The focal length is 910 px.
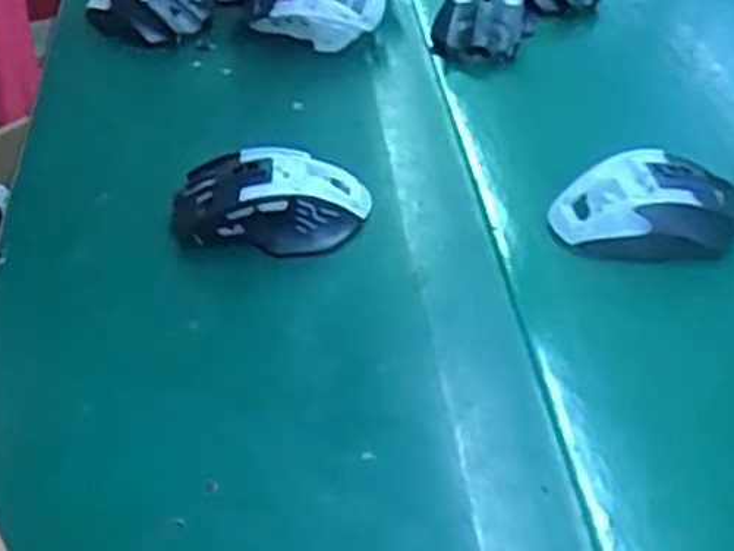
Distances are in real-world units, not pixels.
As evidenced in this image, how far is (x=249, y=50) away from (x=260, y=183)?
0.762 ft

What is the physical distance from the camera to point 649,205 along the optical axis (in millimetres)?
538

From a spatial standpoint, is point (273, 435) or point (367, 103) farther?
point (367, 103)

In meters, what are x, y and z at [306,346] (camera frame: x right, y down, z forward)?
(-0.032, 0.038, 0.484)

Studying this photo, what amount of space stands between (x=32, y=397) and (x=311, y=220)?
7.22 inches

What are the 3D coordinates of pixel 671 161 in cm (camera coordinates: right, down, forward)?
(18.4, -6.9, 55.7)

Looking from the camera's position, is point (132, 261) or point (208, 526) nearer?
point (208, 526)

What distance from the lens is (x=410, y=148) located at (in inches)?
24.14

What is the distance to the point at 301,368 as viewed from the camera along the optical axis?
0.472 meters

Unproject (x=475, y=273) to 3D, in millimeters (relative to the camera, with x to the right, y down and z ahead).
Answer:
(64, -1, 540)

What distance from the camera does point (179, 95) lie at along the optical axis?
692 mm

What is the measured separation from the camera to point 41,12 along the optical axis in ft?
5.954

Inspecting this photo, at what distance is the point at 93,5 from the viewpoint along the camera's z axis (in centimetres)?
75.0

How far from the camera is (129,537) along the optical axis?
0.400 metres

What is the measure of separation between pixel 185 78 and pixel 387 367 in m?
0.343

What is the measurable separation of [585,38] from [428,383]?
1.519 feet

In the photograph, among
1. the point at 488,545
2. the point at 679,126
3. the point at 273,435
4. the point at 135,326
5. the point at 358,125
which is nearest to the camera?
the point at 488,545

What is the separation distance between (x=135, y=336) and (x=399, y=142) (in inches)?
8.95

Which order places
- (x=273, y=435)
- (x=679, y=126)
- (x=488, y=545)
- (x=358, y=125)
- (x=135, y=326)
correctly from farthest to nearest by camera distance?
1. (x=679, y=126)
2. (x=358, y=125)
3. (x=135, y=326)
4. (x=273, y=435)
5. (x=488, y=545)

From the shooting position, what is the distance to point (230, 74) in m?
0.694

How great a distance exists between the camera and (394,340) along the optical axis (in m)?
0.482

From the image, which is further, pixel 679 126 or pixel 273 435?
pixel 679 126

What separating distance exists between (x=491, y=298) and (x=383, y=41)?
0.277 m
